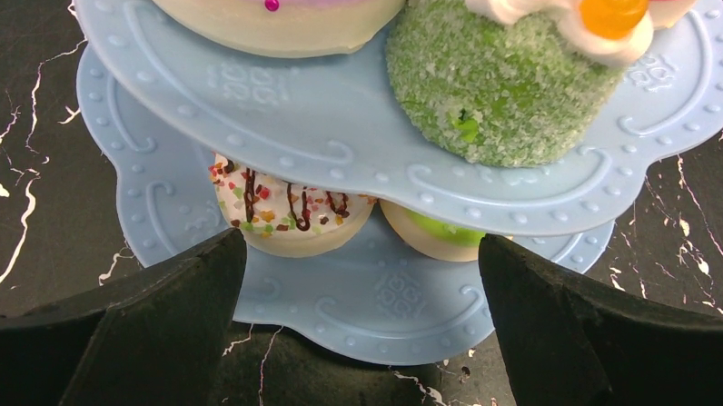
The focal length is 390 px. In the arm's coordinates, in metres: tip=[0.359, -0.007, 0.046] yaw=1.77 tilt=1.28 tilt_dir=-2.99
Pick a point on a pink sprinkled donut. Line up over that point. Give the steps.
Pink sprinkled donut: at (274, 13)
Going straight down, the gripper lands at: (361, 238)
Offset right in the image ≈ -0.029 m
Offset up in the image ≈ 0.015 m
Image right, in the arm's axes = (cos(yaw), sin(yaw)) = (cos(1.77), sin(1.77)) = (-0.198, 0.980)
Image up, in the arm's axes = (-sin(yaw), cos(yaw)) = (-0.980, -0.198)
Move = offset right * image right + offset up * image up = -0.029 * (-0.198, 0.980) + 0.015 * (-0.980, -0.198) = (-0.009, -0.031) m
Target = tip + move = (0.359, -0.007) + (-0.009, -0.031) = (0.350, -0.038) m
Distance to move = sqrt((-0.009)^2 + (-0.031)^2) = 0.032 m
Lined up before the move (within 0.02 m)? 0.032 >= 0.02, so no
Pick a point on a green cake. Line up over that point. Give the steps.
Green cake: at (501, 93)
Going straight down, the gripper lands at: (361, 238)
Offset right in the image ≈ 0.016 m
Offset up in the image ≈ 0.006 m
Image right, in the arm's axes = (cos(yaw), sin(yaw)) = (cos(1.77), sin(1.77)) = (-0.198, 0.980)
Image up, in the arm's axes = (-sin(yaw), cos(yaw)) = (-0.980, -0.198)
Move = offset right * image right + offset up * image up = 0.016 * (-0.198, 0.980) + 0.006 * (-0.980, -0.198) = (-0.009, 0.014) m
Target = tip + move = (0.359, -0.007) + (-0.009, 0.014) = (0.350, 0.007) m
Distance to move = sqrt((-0.009)^2 + 0.014^2) = 0.017 m
Lined up before the move (within 0.02 m)? 0.017 < 0.02, so yes
